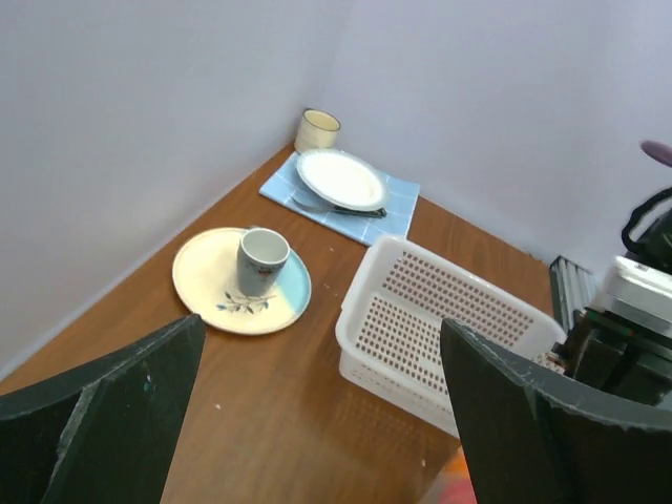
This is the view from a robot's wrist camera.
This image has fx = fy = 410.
> At what distance from the camera does the surface at column 16, row 433 appear, in m?
0.062 m.
> From the camera's point of view, how much farther is the surface at column 568, row 318 than the surface at column 588, row 461, in m?
0.828 m.
> What distance separates the surface at column 331, row 239 from the camera, in m?
0.786 m.
> is the surface at column 416, row 189 further away than 2 m from cam
Return a boolean.
False
> How far does the surface at column 139, row 347 lie from the point of view of this shot, in m?
0.107 m.
> What is the distance between the camera and the surface at column 233, row 364, in m?
0.534 m.
